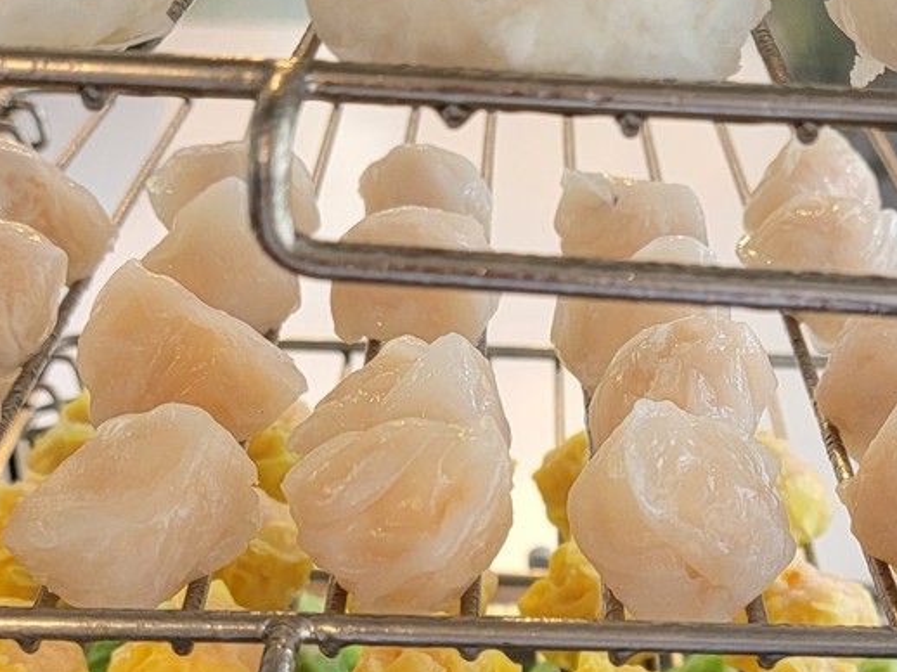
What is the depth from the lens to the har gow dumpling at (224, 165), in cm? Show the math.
Opposite edges: (147, 187), (316, 193)
Real size parallel to the image plane ≈ 3.5 cm
Size in pixels = sqrt((316 - 147)^2 + (193 - 187)^2) = 169 px
Focal length ≈ 1840 px
Depth = focal length * real size / size in pixels = 1840 * 3.5 / 169 = 38.1 cm
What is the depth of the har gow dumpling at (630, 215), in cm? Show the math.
Opposite edges: (554, 214), (707, 232)
Real size parallel to the image plane ≈ 3.0 cm
Size in pixels = sqrt((707 - 554)^2 + (232 - 214)^2) = 154 px
Depth = focal length * real size / size in pixels = 1840 * 3.0 / 154 = 35.8 cm
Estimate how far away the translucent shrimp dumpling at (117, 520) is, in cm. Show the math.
Opposite edges: (47, 591), (224, 427)
Real size parallel to the image plane ≈ 3.7 cm
Size in pixels = sqrt((224 - 47)^2 + (591 - 427)^2) = 241 px
Depth = focal length * real size / size in pixels = 1840 * 3.7 / 241 = 28.2 cm
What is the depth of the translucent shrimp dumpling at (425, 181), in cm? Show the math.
Opposite edges: (359, 179), (492, 201)
Real size parallel to the image plane ≈ 2.8 cm
Size in pixels = sqrt((492 - 359)^2 + (201 - 179)^2) = 135 px
Depth = focal length * real size / size in pixels = 1840 * 2.8 / 135 = 38.2 cm
